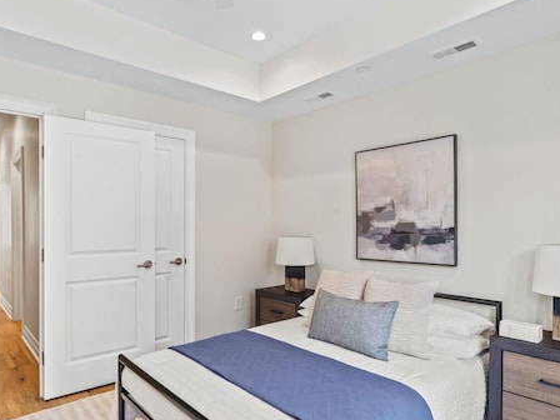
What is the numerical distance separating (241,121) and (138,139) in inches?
50.0

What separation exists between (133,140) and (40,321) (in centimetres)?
160

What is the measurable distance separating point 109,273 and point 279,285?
72.9 inches

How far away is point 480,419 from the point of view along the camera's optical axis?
228cm

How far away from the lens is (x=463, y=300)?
2821 mm

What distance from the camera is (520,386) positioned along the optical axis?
220 cm

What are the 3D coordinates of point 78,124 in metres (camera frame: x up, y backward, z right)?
(0.66, -3.09, -1.57)

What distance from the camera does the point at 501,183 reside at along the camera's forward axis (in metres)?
2.74

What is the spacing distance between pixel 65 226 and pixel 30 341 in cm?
191

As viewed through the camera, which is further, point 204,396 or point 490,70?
point 490,70

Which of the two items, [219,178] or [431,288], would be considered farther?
[219,178]

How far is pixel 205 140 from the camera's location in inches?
158

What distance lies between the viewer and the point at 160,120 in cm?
369

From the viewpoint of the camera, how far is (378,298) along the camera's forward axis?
2.73m

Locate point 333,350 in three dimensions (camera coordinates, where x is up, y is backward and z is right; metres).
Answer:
(-0.87, -2.43, 0.33)

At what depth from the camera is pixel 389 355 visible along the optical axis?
237cm

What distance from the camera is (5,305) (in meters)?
5.88

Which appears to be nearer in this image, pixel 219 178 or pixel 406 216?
pixel 406 216

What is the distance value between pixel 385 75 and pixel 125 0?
1.97m

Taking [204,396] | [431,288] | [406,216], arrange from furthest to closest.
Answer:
[406,216] > [431,288] > [204,396]

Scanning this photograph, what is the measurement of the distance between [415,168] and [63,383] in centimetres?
321

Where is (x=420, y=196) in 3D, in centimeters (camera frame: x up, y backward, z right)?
(10, -313, 110)

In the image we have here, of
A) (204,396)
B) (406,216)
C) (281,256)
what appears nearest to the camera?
(204,396)
